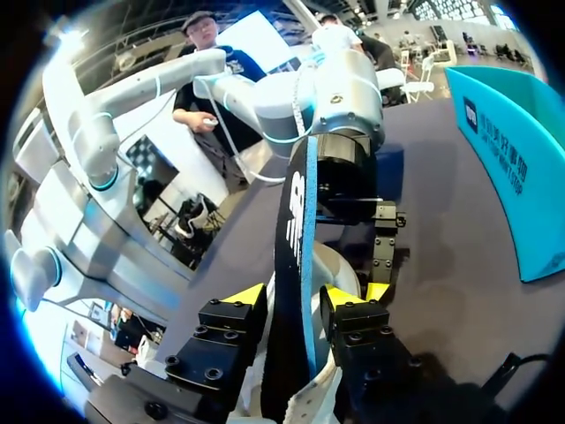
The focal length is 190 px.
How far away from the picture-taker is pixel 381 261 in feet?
0.51

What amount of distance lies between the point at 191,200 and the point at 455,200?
2.31 metres

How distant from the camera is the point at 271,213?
41.7cm

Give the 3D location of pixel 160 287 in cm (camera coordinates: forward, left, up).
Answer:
(55.6, 53.4, -27.9)

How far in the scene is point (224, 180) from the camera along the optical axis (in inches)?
122.17

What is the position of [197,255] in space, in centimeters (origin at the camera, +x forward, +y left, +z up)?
(215.5, 127.6, -50.3)

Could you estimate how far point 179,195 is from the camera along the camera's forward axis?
2.49 metres

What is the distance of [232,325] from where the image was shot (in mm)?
73

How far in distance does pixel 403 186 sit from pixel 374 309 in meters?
0.24

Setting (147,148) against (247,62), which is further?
(147,148)

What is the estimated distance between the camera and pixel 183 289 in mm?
657

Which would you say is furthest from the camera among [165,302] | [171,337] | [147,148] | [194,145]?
[194,145]

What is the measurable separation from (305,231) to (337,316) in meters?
0.04

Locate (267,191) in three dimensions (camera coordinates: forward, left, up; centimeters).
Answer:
(50.9, 7.5, 7.2)

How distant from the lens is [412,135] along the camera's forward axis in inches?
12.97

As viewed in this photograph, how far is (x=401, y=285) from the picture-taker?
17.3 centimetres

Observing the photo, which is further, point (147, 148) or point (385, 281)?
point (147, 148)

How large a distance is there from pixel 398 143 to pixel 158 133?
3115mm

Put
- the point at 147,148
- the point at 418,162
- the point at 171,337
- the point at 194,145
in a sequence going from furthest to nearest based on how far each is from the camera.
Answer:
the point at 194,145 > the point at 147,148 > the point at 171,337 > the point at 418,162

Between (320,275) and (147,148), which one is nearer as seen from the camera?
(320,275)

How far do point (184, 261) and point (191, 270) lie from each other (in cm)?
158.5

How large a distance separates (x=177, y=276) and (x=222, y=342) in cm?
80.7

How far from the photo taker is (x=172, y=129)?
2.27m
